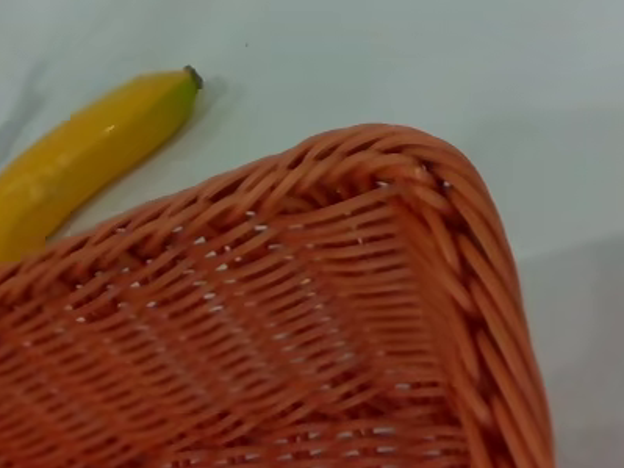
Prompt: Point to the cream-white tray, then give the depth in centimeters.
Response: Not in this picture

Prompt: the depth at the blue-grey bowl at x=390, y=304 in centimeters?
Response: Can't see any blue-grey bowl

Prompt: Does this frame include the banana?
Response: Yes

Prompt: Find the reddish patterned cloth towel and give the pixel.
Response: Not in this picture

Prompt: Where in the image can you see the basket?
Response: x=241, y=392

